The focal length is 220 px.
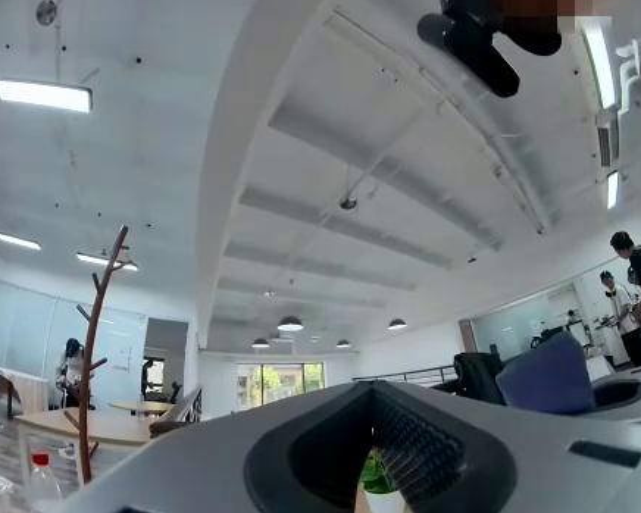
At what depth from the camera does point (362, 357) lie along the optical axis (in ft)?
20.097

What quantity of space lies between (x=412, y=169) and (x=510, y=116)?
4.604ft

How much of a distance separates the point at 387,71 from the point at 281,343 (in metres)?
6.673

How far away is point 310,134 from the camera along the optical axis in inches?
94.77

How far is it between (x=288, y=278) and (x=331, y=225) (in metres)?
1.774

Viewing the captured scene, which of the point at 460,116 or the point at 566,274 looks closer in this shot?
the point at 460,116

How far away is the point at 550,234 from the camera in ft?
10.844

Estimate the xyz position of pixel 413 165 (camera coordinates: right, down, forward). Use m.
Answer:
(1.185, -1.236, 2.669)

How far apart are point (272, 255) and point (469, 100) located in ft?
12.888

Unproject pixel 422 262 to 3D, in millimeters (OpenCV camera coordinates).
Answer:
(2314, 112, 4702)

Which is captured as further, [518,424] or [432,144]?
[432,144]

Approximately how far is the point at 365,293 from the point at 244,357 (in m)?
3.840

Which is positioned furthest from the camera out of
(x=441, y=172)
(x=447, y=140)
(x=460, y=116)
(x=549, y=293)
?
(x=549, y=293)

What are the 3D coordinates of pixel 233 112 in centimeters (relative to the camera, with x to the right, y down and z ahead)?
(-40.0, -62.5, 89.5)

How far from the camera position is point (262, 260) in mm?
4317

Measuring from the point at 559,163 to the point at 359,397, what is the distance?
167.89 inches

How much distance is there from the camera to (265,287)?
16.914 feet

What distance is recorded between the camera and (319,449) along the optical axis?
0.063m

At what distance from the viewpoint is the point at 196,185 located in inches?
119.65

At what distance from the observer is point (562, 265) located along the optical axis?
2.929 m

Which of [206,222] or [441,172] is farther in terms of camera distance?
[441,172]

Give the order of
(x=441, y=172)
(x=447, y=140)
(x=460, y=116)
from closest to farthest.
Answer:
1. (x=460, y=116)
2. (x=447, y=140)
3. (x=441, y=172)

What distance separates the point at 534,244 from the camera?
11.677 ft
